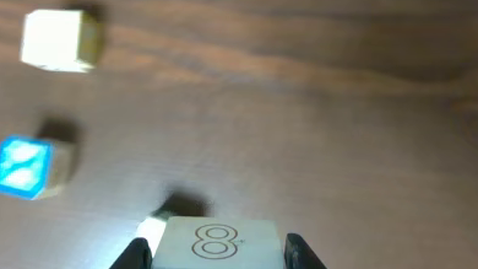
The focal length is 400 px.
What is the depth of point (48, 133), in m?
0.26
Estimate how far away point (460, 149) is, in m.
0.23
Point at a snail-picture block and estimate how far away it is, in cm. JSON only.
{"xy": [218, 263], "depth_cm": 8.4}
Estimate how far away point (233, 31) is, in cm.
24.9
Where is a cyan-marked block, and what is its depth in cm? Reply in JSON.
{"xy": [33, 165], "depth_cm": 23.0}
